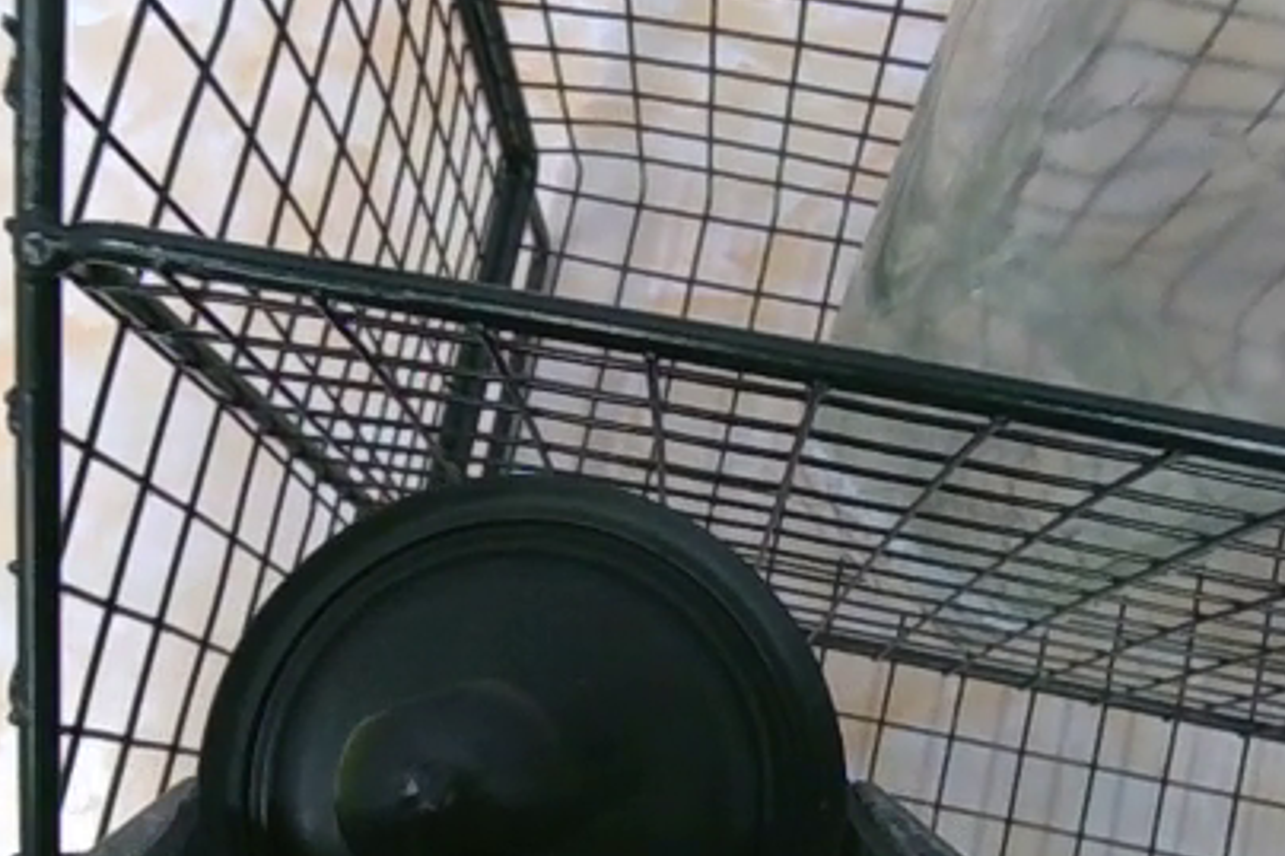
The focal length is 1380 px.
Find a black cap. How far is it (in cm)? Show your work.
Position in the image: (520, 768)
Edges: (220, 840), (842, 765)
Size in pixels = √((842 − 220)² + (840 − 765)²) = 627 px
True size ≈ 5.8 cm
Depth = focal length × true size / size in pixels = 1380 × 5.8 / 627 = 12.8 cm
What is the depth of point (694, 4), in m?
0.31
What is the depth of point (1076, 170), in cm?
9.9
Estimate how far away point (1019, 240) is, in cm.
11.1
